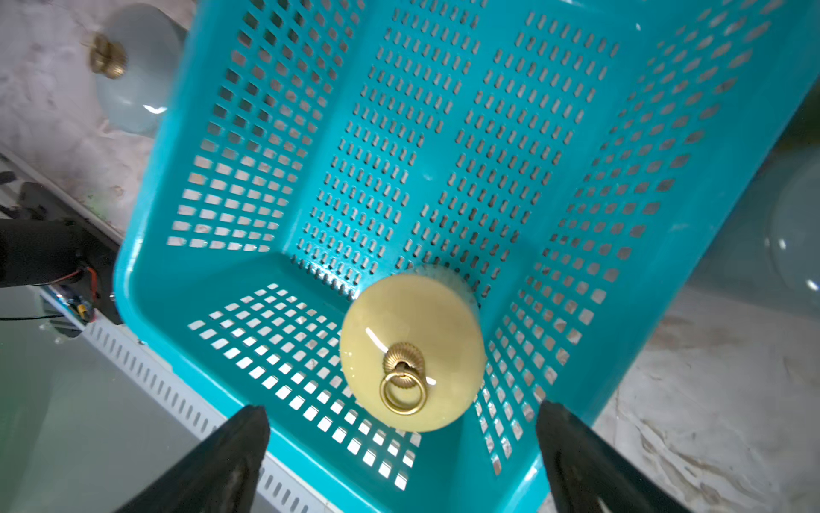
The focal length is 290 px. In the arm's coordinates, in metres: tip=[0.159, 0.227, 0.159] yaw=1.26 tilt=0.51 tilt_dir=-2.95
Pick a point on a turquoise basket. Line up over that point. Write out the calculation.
Turquoise basket: pixel (534, 145)
Going straight down, the gripper lands at: (430, 364)
Gap right in the picture ≈ 0.061 m
Gap up in the picture ≈ 0.126 m
Picture right, in the arm's axes = (cos(yaw), sin(yaw)) = (cos(1.26), sin(1.26)) = (0.306, 0.952)
Picture up, in the arm's axes = (-sin(yaw), cos(yaw)) = (-0.952, 0.306)
Move = gap right · picture right + gap up · picture up = 0.061 · (0.306, 0.952) + 0.126 · (-0.952, 0.306) = (-0.101, 0.097) m
Target = tip + move = (0.159, 0.227) + (-0.101, 0.097) = (0.058, 0.324) m
Distance to move = √((-0.101)² + 0.097²) = 0.140 m
Already lined up (within 0.02 m)? 0.140 ≥ 0.02, so no
